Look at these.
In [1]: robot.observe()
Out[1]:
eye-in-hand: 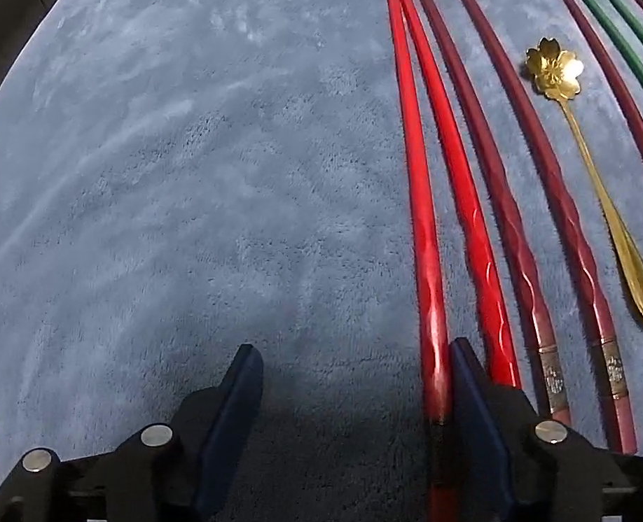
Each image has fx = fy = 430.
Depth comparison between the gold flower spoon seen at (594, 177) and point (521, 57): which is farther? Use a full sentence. Measured from the camera, the farther of the gold flower spoon seen at (594, 177) and point (521, 57) is point (521, 57).
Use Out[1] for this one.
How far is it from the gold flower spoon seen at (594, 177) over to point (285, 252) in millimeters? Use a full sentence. Measured in 3D, the distance from the gold flower spoon seen at (594, 177) to point (285, 252) is 115 millimeters.
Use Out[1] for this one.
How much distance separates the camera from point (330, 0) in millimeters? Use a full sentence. Point (330, 0) appears at a camera distance of 176 millimeters.
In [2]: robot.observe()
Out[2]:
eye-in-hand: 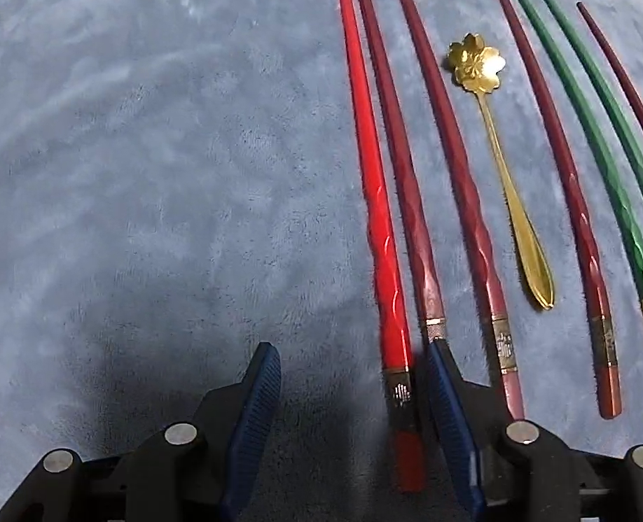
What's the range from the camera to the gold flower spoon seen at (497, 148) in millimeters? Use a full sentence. The distance between the lens and the gold flower spoon seen at (497, 148) is 159 millimeters.
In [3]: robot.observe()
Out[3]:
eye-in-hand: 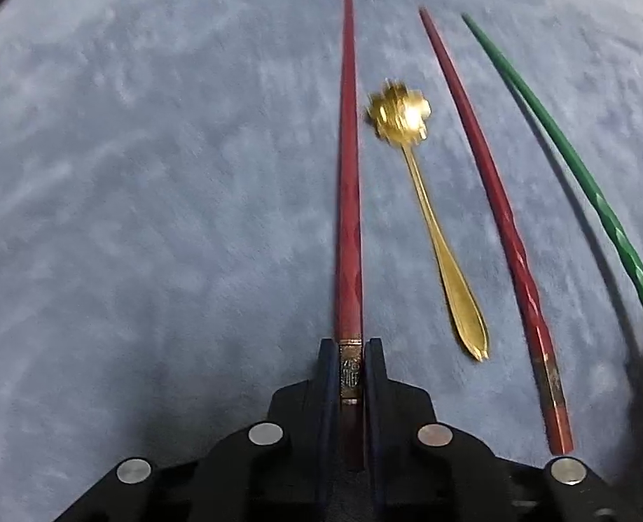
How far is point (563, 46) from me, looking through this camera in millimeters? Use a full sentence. Point (563, 46) lies at roughly 221 millimeters from the camera.
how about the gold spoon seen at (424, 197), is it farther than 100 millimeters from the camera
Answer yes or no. yes
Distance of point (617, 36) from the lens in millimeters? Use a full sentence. Relative to the camera, point (617, 36) sits at a depth of 237 millimeters.
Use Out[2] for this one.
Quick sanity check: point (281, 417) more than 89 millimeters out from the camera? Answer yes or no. yes
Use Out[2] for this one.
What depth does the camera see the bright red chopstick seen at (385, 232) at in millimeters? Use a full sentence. The z-distance from the camera to the bright red chopstick seen at (385, 232) is 142 millimeters.
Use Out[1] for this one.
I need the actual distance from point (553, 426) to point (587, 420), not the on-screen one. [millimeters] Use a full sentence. Point (553, 426) and point (587, 420) are 50 millimeters apart.
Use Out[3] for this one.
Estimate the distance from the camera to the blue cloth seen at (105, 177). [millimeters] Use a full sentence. From where the picture was taken, the blue cloth seen at (105, 177) is about 167 millimeters away.
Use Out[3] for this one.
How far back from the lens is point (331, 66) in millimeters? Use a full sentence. The camera is separated from point (331, 66) by 196 millimeters.
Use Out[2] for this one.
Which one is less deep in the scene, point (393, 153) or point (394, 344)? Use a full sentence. The nearer to the camera, of point (393, 153) and point (394, 344), is point (394, 344).
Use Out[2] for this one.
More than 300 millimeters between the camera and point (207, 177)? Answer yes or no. no
